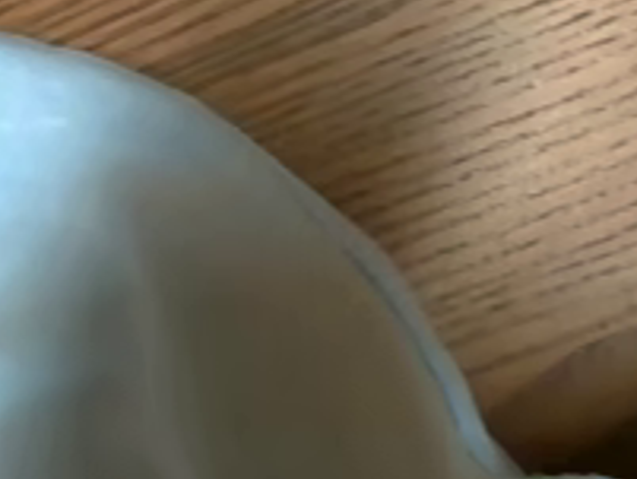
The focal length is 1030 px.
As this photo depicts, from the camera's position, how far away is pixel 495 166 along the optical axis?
22.2cm

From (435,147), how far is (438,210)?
0.045 ft

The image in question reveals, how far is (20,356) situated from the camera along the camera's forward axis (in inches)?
8.60

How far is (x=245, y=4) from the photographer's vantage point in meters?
0.224

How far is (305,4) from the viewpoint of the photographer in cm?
22.3

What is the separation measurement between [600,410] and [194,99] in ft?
0.366

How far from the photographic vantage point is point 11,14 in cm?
22.9

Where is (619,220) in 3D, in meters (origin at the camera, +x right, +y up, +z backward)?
(0.065, 0.004, -0.220)

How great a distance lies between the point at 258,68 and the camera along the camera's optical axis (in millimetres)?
225

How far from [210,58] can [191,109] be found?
0.012 meters

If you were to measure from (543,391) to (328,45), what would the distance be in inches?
3.49

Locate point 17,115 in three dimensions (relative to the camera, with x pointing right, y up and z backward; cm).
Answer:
(-6.4, 2.6, -22.3)

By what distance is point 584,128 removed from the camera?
0.219 meters

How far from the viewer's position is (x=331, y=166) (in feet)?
0.739

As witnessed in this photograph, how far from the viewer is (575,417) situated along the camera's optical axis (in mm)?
225

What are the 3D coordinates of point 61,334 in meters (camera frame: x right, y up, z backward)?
(-0.053, -0.020, -0.215)

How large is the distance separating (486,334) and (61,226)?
9.4cm
